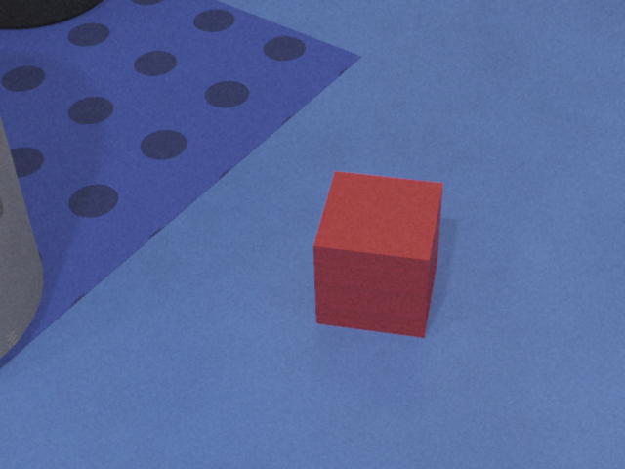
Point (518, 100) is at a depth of 395 millimetres.
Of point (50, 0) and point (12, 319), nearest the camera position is point (12, 319).
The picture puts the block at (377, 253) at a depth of 297 millimetres.
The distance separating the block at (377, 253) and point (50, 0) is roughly 197 millimetres.
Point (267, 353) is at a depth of 314 millimetres.
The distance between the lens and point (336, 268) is 304 millimetres.
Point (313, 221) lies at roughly 353 millimetres from the camera.
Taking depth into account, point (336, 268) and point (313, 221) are 51 millimetres apart.
